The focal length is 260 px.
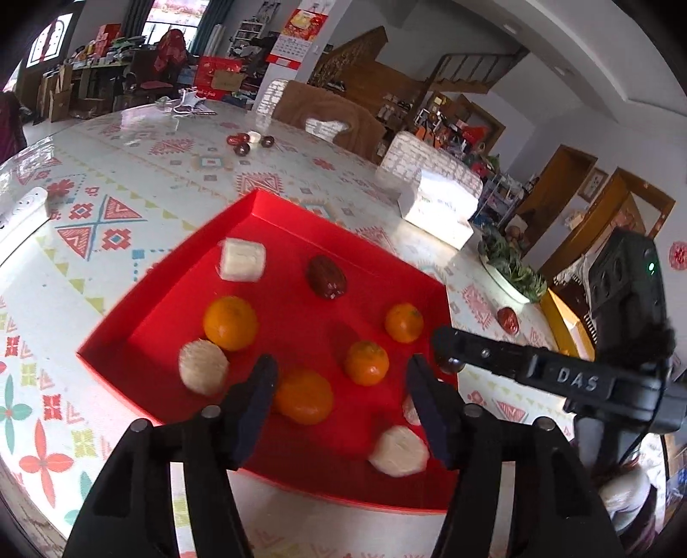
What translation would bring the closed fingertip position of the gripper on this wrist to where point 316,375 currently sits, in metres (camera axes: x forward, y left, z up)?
(0.019, 0.015, -0.016)

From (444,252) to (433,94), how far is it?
9.530ft

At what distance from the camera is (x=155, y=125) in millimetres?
351

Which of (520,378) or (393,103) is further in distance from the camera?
(393,103)

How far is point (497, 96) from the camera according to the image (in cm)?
313.4

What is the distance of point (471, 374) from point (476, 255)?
363 millimetres

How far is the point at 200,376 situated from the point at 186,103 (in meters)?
0.690

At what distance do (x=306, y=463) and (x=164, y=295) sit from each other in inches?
5.90

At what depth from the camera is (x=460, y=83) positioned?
3260mm

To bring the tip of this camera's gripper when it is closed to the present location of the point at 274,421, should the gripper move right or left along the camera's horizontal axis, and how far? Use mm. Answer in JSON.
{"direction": "left", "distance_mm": 41}

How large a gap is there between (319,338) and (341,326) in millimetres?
26

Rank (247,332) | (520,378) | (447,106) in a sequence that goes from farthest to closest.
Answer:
(447,106)
(247,332)
(520,378)

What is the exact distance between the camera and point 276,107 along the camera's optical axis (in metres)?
0.765

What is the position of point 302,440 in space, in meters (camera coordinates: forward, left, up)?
(0.142, 0.025, -0.093)

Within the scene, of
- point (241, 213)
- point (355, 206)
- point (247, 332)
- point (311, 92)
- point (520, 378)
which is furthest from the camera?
point (311, 92)

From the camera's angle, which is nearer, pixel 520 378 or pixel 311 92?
pixel 520 378

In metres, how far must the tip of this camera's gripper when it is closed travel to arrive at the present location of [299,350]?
0.065

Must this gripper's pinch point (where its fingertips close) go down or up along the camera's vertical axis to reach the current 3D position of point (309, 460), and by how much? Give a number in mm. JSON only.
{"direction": "down", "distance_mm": 68}

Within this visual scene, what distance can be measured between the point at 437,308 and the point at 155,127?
584mm

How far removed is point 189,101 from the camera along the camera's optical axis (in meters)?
0.470

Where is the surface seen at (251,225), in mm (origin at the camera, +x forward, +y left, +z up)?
(260, 95, 67)

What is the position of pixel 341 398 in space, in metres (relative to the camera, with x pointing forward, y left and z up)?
(0.174, 0.001, -0.076)

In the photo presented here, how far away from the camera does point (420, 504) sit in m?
0.133

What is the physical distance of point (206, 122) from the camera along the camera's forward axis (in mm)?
442

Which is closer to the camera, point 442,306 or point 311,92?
point 442,306

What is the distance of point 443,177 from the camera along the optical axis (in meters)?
0.443

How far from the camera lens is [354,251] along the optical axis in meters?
0.279
